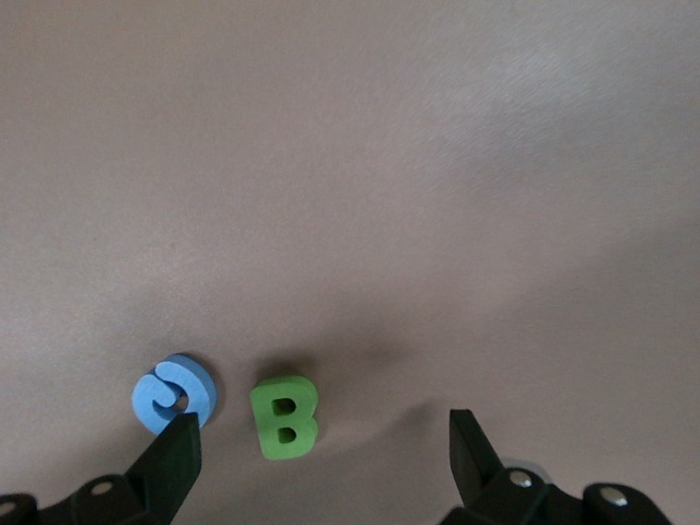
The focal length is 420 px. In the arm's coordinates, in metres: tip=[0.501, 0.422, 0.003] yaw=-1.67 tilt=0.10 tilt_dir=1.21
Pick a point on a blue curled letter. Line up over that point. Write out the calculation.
Blue curled letter: at (173, 394)
Going straight down, the gripper lands at: (328, 406)
Error right in the picture ~ -0.062 m
Error up in the picture ~ 0.008 m
Picture right, in the arm's axes = (cos(yaw), sin(yaw)) = (cos(-1.67), sin(-1.67)) = (-0.099, -0.995)
Picture up, in the arm's axes = (-sin(yaw), cos(yaw)) = (0.995, -0.099)
Move = error right * picture right + error up * picture up = -0.062 * (-0.099, -0.995) + 0.008 * (0.995, -0.099) = (0.014, 0.061) m
Target = tip + move = (0.501, 0.422) + (0.014, 0.061) = (0.515, 0.483) m
Distance to move = sqrt(0.014**2 + 0.061**2) = 0.063 m
Lined up before the move (within 0.02 m)? 0.063 >= 0.02, so no
